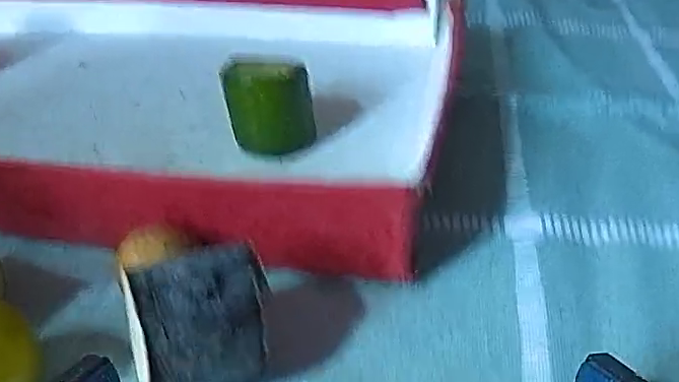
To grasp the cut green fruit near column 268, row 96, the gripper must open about 31 millimetres.
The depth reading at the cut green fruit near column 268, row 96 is 270 millimetres.
